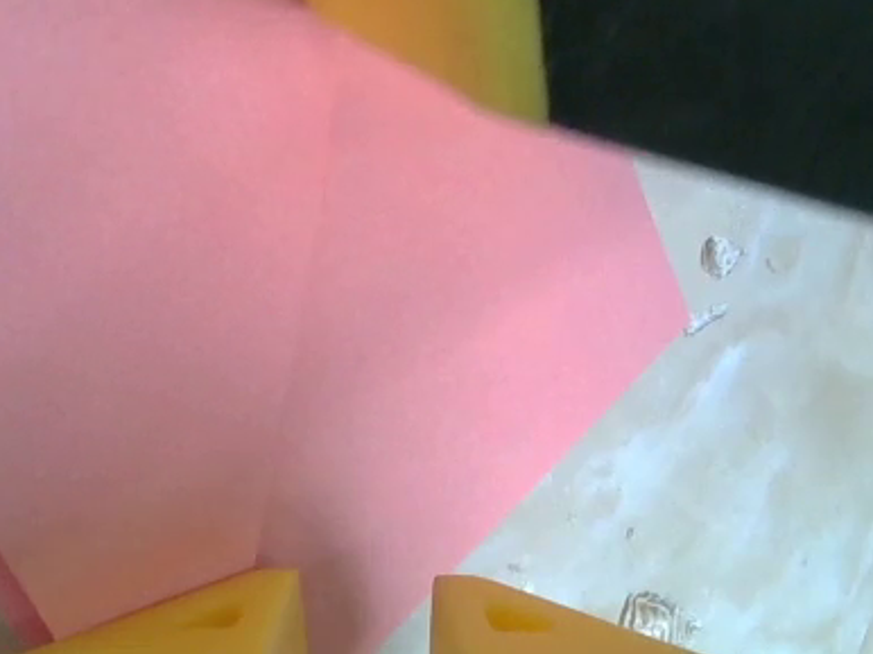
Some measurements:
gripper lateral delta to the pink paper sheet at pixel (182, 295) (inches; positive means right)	-0.7
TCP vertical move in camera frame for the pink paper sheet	up
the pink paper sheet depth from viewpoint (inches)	3.4
